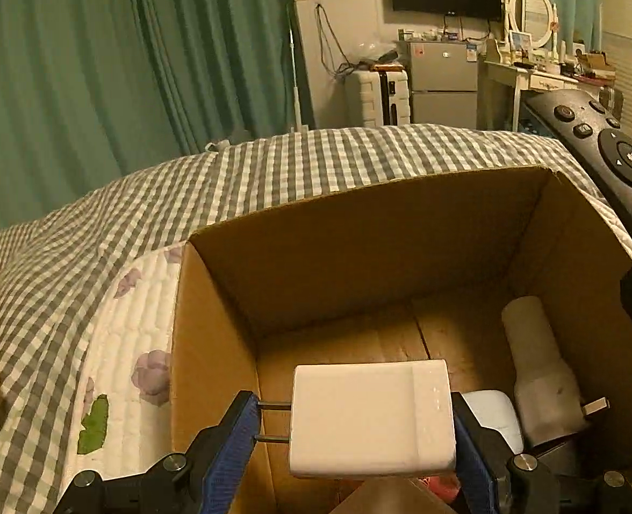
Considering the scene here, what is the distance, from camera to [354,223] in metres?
0.180

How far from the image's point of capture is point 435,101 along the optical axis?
1.629 metres

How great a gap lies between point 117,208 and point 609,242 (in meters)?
0.538

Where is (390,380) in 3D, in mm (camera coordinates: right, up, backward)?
(24, -40, -100)

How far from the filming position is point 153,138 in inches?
67.33

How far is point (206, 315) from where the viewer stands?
0.160 metres

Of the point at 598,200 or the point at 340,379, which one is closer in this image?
the point at 340,379

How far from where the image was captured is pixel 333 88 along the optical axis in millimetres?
1930

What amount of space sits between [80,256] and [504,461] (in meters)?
0.440

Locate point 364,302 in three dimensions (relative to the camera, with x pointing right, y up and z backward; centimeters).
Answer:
(3.4, -3.2, -23.2)

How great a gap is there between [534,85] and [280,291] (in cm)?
205.0

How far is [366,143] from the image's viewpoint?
43.0 cm

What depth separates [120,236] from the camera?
345 millimetres

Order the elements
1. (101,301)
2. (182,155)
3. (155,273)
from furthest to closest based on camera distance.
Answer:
(182,155) → (155,273) → (101,301)

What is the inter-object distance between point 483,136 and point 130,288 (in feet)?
1.692

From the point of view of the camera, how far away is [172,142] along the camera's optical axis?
6.569ft

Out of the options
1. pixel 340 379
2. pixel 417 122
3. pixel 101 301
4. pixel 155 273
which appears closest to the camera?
pixel 340 379

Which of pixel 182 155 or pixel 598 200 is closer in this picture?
pixel 598 200

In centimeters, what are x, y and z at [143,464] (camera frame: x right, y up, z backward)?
(-11.9, -12.9, -16.5)

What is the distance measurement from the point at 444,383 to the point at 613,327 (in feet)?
0.413

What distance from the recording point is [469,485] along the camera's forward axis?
6.7 centimetres

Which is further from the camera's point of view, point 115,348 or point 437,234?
point 115,348

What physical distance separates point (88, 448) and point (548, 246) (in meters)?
0.346
